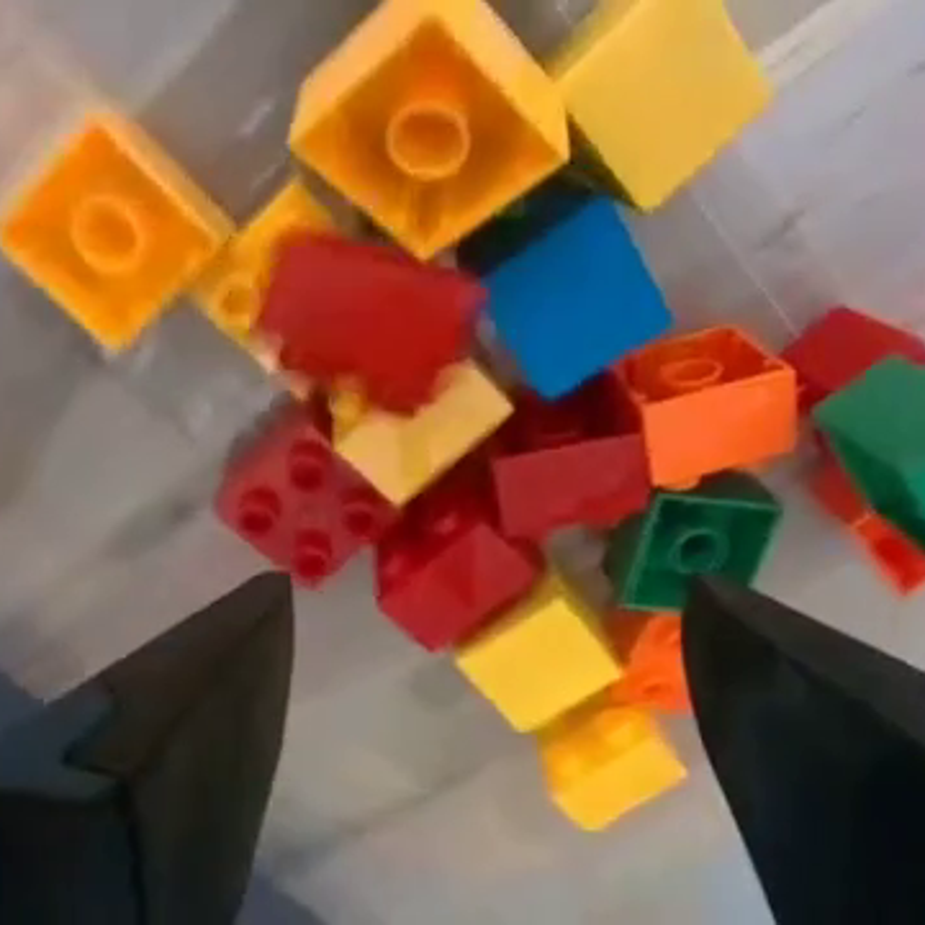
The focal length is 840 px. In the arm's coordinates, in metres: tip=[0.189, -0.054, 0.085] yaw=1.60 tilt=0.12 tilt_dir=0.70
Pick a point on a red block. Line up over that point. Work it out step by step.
Red block: at (366, 317)
Spot straight below the gripper: (446, 430)
Error right in the image ≈ -0.015 m
Error up in the image ≈ 0.024 m
Image right, in the arm's axes = (cos(yaw), sin(yaw)) = (cos(1.60), sin(1.60)) = (-0.029, 1.000)
Image up, in the arm's axes = (-sin(yaw), cos(yaw)) = (-1.000, -0.029)
Move = error right × image right + error up × image up = -0.015 × (-0.029, 1.000) + 0.024 × (-1.000, -0.029) = (-0.024, -0.016) m
Target = tip + move = (0.189, -0.054) + (-0.024, -0.016) = (0.165, -0.070) m
Length of the move = √((-0.024)² + (-0.016)²) = 0.029 m
Lined up before moving (within 0.02 m)? 0.029 ≥ 0.02, so no
